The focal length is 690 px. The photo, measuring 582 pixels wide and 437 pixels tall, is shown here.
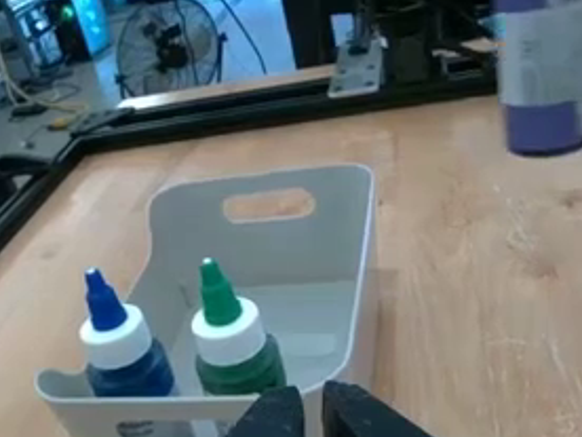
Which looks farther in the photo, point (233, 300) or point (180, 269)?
point (180, 269)

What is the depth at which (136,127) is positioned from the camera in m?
0.807

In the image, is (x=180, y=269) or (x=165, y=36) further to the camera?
(x=165, y=36)

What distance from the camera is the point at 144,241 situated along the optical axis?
1.888 feet

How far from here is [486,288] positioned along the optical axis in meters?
0.427

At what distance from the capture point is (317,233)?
43.8 centimetres

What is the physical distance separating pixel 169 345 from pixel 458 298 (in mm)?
181

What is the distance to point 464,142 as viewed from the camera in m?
0.619

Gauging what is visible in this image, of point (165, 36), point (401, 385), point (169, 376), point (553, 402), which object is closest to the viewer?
point (169, 376)

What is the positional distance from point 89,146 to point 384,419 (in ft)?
2.517

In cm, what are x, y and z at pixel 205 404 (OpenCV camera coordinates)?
(-3.3, 7.1, 25.4)

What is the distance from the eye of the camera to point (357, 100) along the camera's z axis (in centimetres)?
73.4

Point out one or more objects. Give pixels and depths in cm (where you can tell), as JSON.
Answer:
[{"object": "tray", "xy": [279, 317]}, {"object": "green-tipped bottle", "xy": [230, 336], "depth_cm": 25.7}, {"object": "held bottle", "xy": [542, 41], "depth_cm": 27.3}, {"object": "blue-tipped bottle", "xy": [119, 347], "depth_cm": 27.0}]

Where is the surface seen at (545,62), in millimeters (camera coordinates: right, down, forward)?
(97, -59, 277)

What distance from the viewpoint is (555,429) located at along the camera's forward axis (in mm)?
319

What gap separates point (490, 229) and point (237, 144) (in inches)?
12.92

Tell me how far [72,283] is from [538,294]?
0.344m

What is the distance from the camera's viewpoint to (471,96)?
0.712 meters
